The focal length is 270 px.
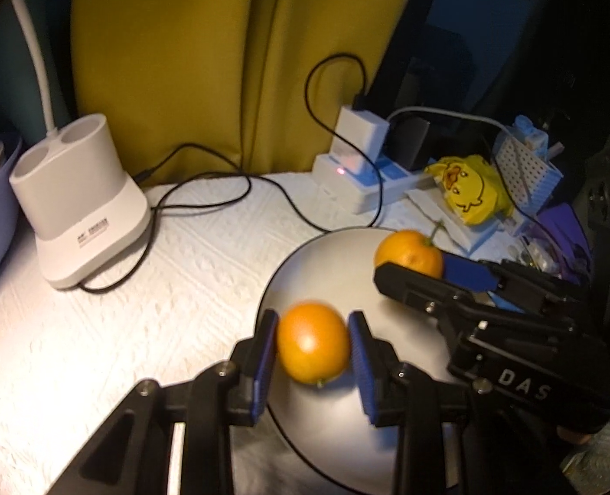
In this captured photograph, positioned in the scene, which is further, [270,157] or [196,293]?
[270,157]

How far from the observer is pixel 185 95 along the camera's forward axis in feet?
0.557

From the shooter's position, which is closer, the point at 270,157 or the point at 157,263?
the point at 157,263

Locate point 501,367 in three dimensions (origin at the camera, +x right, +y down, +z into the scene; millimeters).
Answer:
(64, 39, 62)

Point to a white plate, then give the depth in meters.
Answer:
[313,255], 0.167 meters

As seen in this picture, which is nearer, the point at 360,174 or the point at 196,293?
the point at 196,293

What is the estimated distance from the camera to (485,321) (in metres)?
0.083

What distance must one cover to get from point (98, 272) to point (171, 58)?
161 millimetres

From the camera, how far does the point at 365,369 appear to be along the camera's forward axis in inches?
3.16

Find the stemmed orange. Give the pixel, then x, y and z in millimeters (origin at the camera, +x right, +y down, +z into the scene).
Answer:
(408, 253), at (58, 3, 140)

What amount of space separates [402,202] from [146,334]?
0.880 feet

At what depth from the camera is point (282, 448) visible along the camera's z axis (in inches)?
4.17

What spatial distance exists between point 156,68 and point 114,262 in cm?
14.5

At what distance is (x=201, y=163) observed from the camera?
0.786 ft

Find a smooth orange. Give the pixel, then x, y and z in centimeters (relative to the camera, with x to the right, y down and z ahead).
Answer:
[312,342], at (0.3, 3.6, 9.7)

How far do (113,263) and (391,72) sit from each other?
1.160ft

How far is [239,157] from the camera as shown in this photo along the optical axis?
0.250 m

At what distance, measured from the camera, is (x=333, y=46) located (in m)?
0.172

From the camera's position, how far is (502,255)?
263 mm

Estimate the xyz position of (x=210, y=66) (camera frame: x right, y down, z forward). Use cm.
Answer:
(-7.0, -13.4, 15.4)
